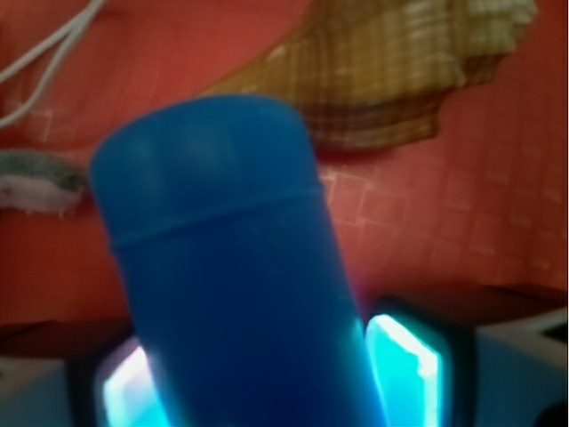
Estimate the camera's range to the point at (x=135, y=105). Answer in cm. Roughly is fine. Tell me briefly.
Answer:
Somewhere near 7 cm.
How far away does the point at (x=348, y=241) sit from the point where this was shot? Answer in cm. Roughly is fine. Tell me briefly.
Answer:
Depth: 7 cm.
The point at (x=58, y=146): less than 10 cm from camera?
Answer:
yes
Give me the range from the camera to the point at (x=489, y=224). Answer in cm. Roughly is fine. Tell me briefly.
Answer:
It's roughly 7 cm from the lens.
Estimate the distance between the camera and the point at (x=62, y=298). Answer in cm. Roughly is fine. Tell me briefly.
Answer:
Approximately 7 cm.
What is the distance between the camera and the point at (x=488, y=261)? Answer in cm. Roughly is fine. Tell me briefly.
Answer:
7 cm, roughly.
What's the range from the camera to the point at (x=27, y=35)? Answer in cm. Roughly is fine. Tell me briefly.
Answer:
Around 7 cm.
